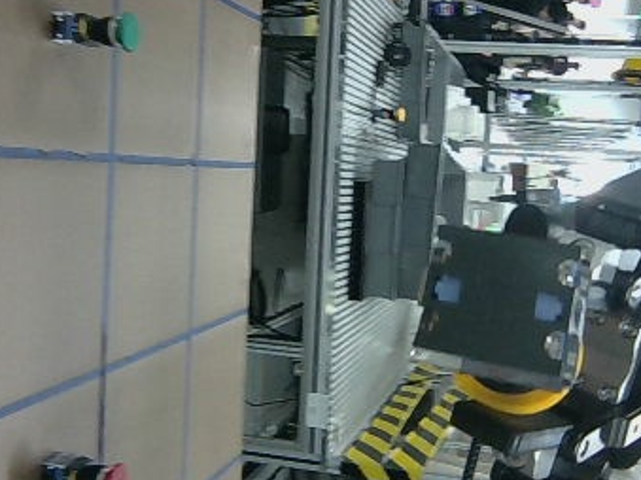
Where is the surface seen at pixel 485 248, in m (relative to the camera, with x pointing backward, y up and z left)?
(-0.270, -0.003, -0.051)

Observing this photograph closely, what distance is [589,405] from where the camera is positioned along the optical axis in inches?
12.98

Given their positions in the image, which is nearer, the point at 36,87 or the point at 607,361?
the point at 607,361

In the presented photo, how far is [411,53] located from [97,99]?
169.6 cm

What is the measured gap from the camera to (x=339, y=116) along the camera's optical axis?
2003 mm

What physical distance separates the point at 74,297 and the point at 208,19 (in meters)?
0.465

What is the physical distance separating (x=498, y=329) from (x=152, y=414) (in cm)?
93.6

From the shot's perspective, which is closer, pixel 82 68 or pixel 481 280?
pixel 481 280

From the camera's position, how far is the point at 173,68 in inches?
43.86

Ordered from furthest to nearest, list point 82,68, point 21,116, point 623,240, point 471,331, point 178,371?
point 178,371
point 82,68
point 21,116
point 623,240
point 471,331

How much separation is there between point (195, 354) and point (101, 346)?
0.280 metres

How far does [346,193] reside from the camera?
6.877 ft

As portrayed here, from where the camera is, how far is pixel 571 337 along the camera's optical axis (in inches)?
10.24

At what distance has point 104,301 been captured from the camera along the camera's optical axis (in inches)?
39.31

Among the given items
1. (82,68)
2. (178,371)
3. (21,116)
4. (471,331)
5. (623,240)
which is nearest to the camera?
(471,331)

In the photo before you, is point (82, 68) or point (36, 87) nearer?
point (36, 87)

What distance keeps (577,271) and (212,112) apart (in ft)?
3.381

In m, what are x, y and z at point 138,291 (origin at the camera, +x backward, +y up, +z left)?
(-1.074, -0.062, 0.219)

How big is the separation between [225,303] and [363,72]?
989 mm

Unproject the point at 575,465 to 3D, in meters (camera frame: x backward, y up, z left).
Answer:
(-0.333, -0.086, -0.097)

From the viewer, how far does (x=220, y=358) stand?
136.6 cm

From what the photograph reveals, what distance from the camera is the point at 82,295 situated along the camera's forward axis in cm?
94.6

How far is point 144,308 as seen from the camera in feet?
3.593
